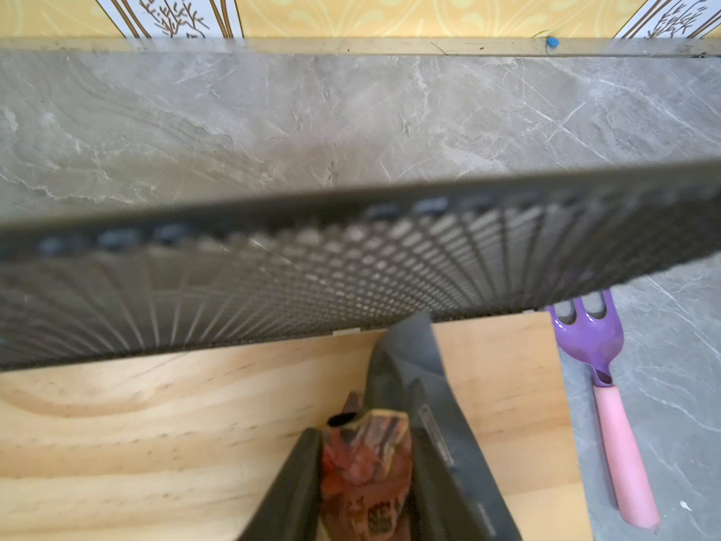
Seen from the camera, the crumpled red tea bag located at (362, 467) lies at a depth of 6.9 cm.
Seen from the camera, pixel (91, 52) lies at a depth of 29.4 cm.
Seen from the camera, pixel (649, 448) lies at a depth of 27.1 cm.
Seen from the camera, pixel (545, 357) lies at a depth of 10.8 cm.
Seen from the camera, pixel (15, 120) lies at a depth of 27.6 cm.
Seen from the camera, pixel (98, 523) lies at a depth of 9.0 cm.
